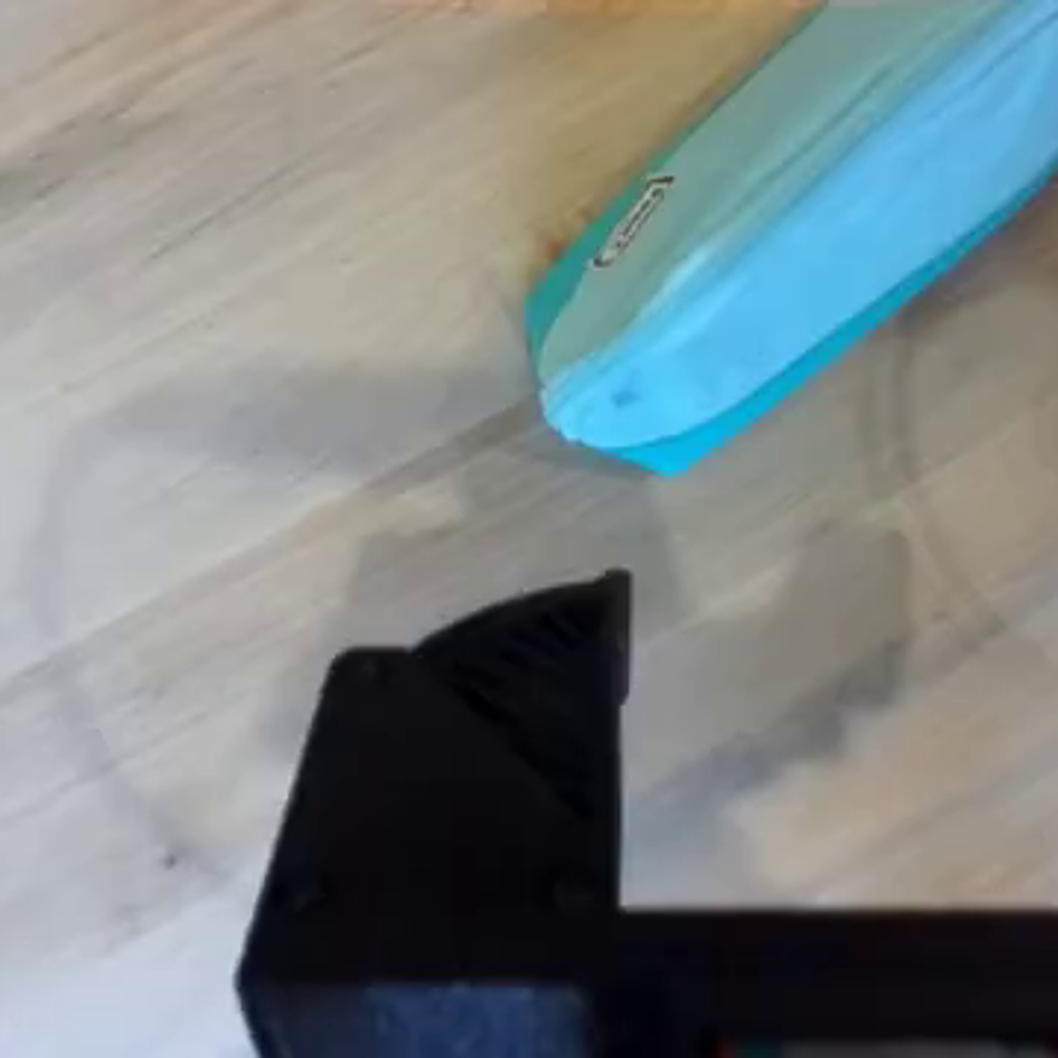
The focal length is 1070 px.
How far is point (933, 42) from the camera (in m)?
0.27
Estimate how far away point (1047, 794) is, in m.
0.40
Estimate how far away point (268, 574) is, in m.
0.34
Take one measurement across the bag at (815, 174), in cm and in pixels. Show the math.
True size ≈ 8.8 cm
Edge pixels: (736, 88), (921, 289)
Apparent size = √((921 − 736)² + (289 − 88)²) = 273 px
